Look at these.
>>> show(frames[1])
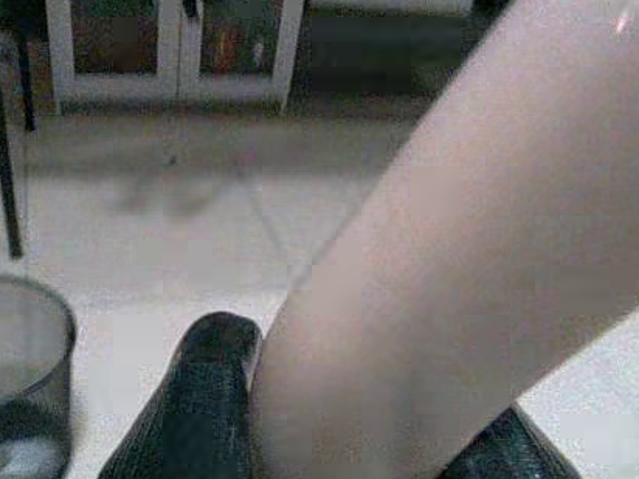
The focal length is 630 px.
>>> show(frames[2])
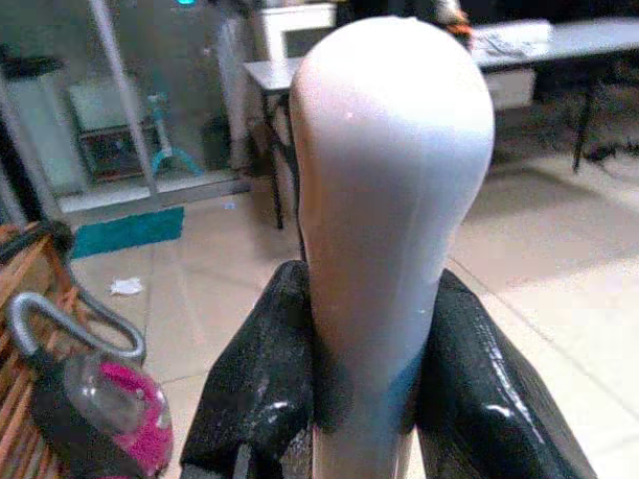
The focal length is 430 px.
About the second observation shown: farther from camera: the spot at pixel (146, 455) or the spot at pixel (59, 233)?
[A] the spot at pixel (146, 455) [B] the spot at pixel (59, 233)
B
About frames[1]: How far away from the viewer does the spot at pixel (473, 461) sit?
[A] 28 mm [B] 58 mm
B
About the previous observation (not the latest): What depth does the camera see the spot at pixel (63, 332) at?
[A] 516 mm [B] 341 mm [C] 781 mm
C
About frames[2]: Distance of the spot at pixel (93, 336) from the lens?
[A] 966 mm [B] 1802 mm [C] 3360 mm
A
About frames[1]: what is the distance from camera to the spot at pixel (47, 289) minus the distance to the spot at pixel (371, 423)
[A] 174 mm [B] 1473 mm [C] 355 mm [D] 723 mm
D
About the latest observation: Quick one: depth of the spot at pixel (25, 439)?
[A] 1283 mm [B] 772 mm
B
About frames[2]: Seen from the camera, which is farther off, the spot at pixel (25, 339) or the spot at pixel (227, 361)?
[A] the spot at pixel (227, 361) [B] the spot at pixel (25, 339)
B
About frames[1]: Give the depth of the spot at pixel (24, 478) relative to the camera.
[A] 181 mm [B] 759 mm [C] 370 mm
B
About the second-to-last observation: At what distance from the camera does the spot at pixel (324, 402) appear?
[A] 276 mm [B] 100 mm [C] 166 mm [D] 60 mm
D
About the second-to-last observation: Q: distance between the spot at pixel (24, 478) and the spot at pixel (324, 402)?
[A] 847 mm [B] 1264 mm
A
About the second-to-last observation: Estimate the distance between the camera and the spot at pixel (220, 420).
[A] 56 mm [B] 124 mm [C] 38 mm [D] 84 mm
A
